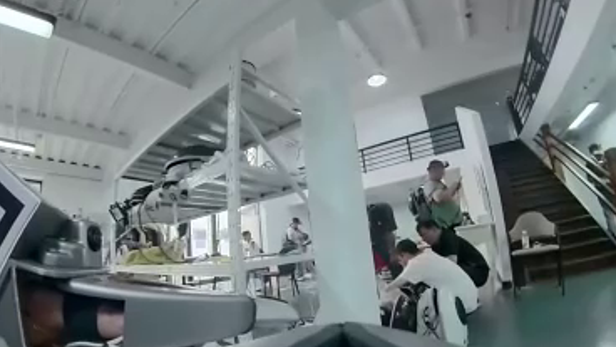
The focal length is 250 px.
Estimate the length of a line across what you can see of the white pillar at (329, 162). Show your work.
True size: about 27.7 cm
Edges: (304, 165), (358, 160)
Apparent size = sqrt((358 - 304)^2 + (165 - 160)^2) = 54 px
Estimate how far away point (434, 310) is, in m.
1.250
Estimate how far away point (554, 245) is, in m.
1.732
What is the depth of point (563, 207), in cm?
275.7
